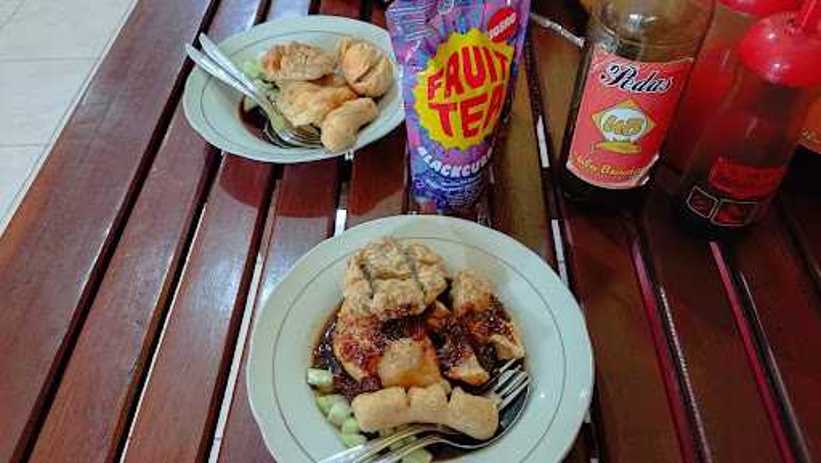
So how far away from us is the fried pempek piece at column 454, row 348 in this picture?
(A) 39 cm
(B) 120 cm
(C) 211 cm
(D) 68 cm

(D)

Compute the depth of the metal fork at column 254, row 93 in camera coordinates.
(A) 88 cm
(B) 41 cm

(A)

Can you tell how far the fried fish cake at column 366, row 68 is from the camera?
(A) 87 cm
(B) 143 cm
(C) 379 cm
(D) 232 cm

(A)

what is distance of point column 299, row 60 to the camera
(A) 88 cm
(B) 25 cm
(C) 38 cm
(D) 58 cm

(A)

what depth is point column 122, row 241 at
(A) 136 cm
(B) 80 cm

(B)

